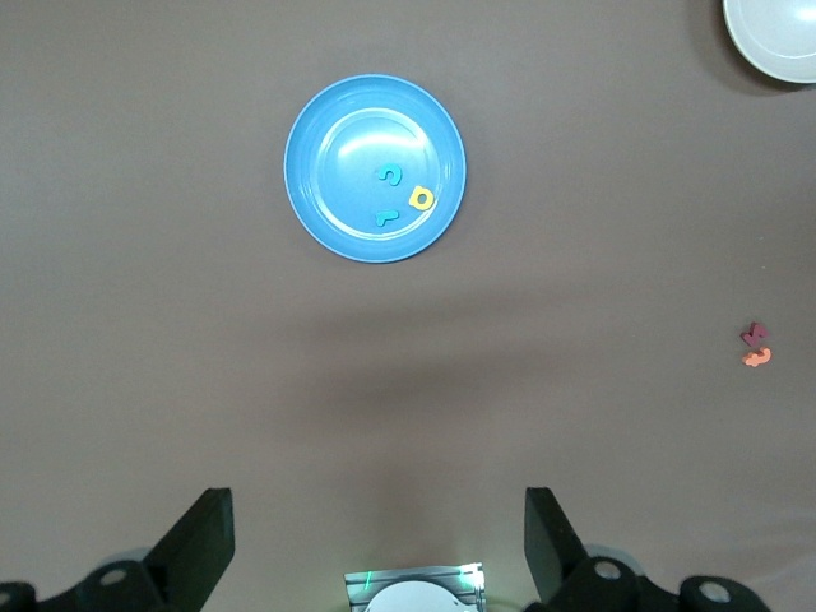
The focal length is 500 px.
Compute the distance between the fingertips and the blue plate at [375, 168]. Give it in cm. -> 44.7 cm
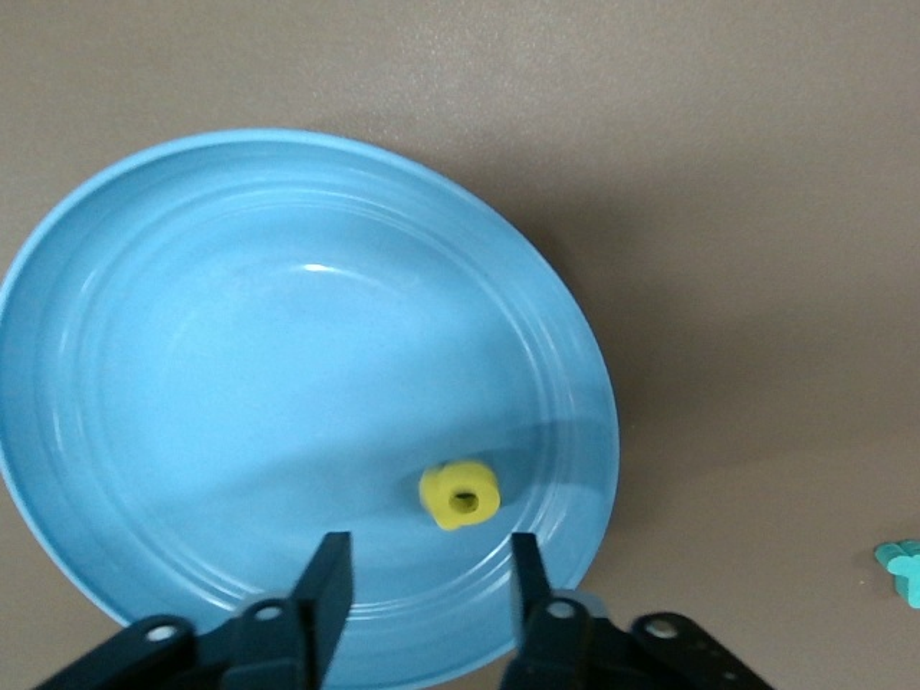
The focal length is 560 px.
Compute the distance between the fingertips and the blue plate at [263, 324]. Give it in cm. -> 9.1 cm
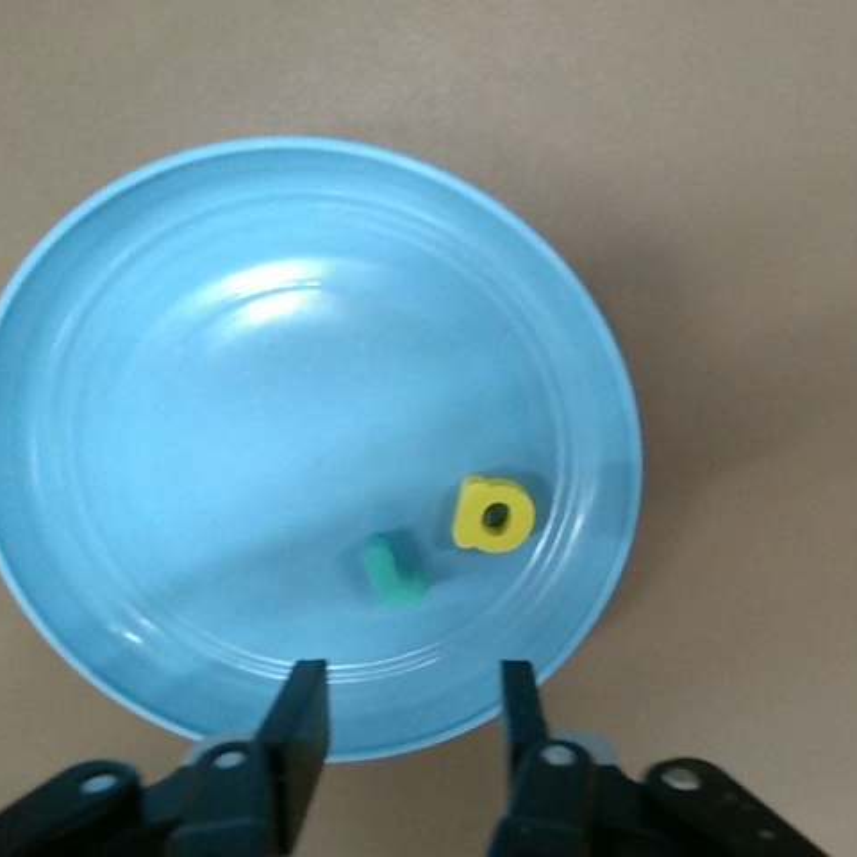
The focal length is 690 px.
Compute the distance between the fingertips and the blue plate at [254, 365]. Give it in cm. -> 11.0 cm
